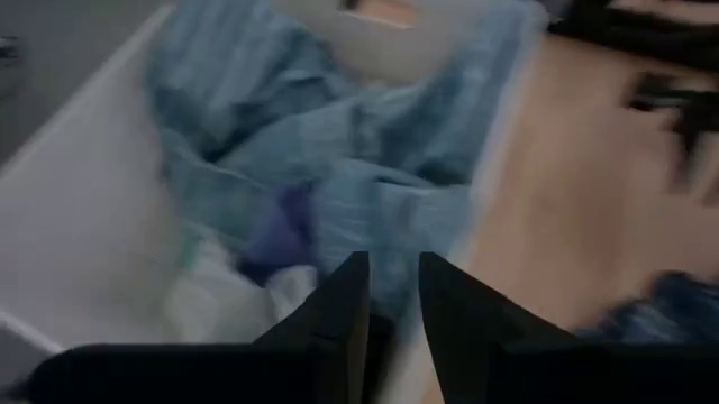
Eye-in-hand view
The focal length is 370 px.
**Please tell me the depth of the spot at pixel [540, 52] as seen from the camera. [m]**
around 0.564 m

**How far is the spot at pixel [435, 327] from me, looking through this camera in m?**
around 0.089 m

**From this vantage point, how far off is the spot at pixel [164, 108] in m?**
around 0.293 m

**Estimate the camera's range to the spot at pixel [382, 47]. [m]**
around 0.383 m

